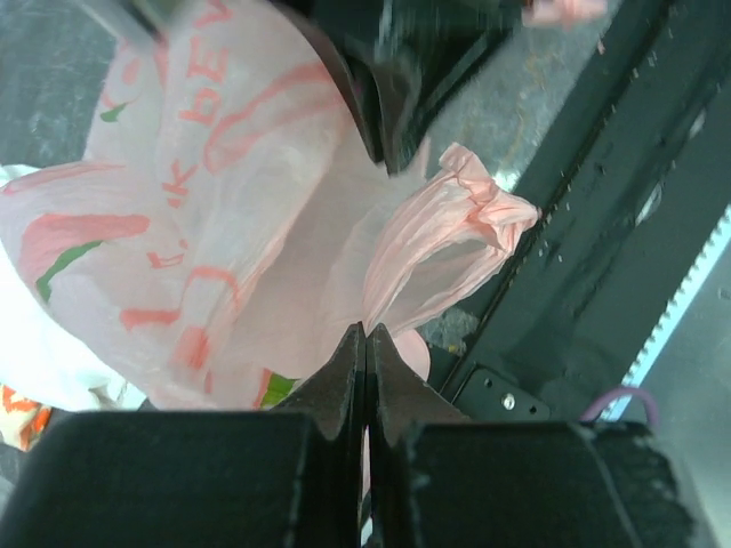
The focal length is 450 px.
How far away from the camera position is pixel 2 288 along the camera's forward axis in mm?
381

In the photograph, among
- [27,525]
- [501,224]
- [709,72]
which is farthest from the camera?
[709,72]

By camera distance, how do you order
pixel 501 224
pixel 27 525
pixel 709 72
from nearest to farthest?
pixel 27 525
pixel 501 224
pixel 709 72

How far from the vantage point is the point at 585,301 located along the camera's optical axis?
0.359m

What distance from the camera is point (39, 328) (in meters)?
0.384

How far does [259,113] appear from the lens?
17.4cm

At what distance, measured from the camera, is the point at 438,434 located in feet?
0.106

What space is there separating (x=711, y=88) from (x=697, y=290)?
0.159 metres

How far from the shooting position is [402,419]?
0.073 m

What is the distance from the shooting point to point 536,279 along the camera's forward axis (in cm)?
36.5

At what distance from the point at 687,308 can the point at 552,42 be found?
0.240m

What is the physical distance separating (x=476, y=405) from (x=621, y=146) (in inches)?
9.42

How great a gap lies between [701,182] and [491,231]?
0.305 m

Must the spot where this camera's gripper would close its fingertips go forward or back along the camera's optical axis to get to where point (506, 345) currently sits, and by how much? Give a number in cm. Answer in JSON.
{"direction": "forward", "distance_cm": 21.8}

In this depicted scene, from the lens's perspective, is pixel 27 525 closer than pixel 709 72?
Yes

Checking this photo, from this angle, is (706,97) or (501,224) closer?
(501,224)

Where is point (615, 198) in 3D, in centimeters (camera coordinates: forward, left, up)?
(35.6, -19.5, 6.2)

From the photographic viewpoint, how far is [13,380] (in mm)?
387

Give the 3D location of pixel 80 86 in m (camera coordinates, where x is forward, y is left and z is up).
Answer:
(0.417, 0.275, 0.179)

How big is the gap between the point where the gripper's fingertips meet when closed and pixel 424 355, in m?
0.234

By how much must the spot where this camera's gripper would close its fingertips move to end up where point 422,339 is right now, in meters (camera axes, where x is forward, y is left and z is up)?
(0.217, -0.042, -0.034)

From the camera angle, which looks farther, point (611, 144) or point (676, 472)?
point (611, 144)

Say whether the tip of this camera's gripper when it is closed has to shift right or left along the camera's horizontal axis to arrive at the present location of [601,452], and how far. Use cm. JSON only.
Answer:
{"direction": "right", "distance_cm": 1.8}

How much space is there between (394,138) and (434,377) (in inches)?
10.34

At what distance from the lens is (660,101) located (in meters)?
0.352

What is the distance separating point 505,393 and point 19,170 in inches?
18.47

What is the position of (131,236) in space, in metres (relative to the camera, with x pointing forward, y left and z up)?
(0.193, 0.104, 0.017)
